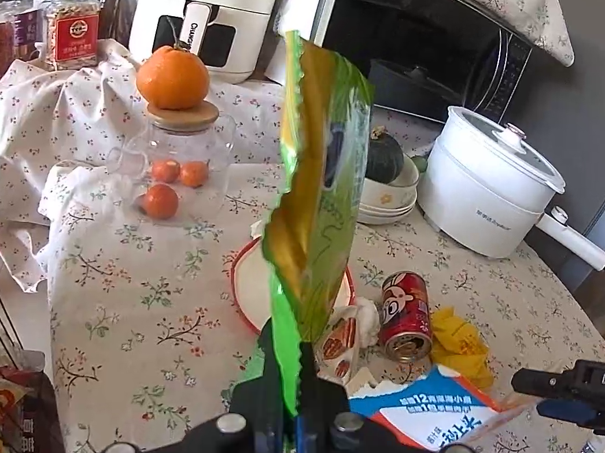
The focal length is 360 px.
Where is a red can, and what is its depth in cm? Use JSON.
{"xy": [405, 310], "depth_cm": 33.0}
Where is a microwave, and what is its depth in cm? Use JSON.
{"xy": [430, 49], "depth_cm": 49.5}
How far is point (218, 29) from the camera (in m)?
0.464
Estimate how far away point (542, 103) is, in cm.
64.8
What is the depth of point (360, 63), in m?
0.491
